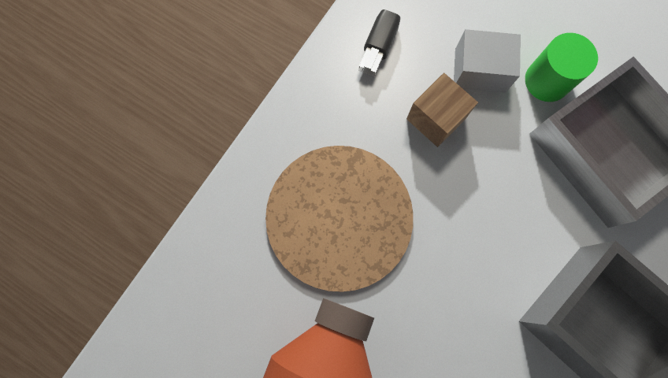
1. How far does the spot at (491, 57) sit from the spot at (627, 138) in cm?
10.5
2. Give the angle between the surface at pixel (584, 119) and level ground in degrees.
0
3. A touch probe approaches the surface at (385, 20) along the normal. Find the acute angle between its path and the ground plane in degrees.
89
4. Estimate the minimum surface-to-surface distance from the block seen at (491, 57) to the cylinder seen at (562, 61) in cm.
1.3
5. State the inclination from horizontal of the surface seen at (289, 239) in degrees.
0
